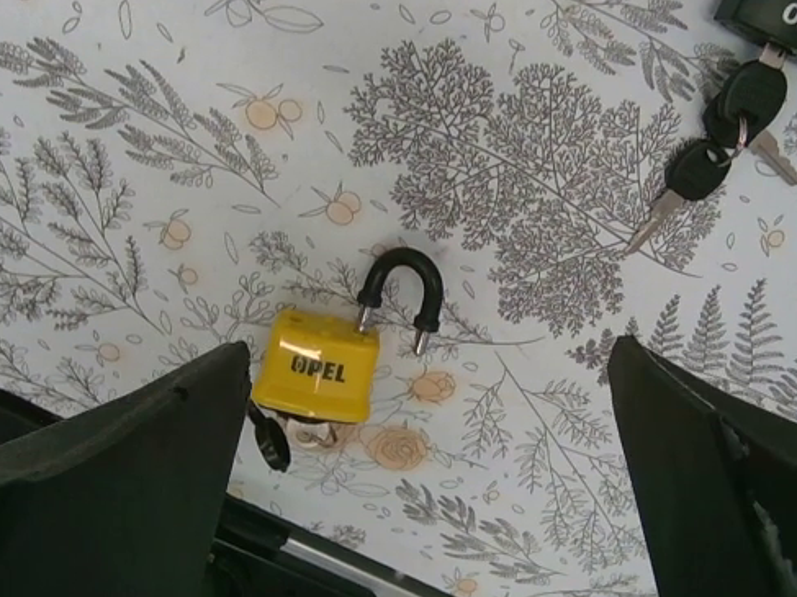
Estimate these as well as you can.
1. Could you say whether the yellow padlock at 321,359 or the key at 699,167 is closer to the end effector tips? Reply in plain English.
Given the yellow padlock at 321,359 and the key at 699,167, the closer one to the gripper is the yellow padlock.
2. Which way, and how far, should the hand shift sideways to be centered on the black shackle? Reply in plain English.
Lining my fingers up with the black shackle takes a sideways move of 1.5 cm to the left.
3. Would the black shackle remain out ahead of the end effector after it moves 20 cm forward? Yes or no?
no
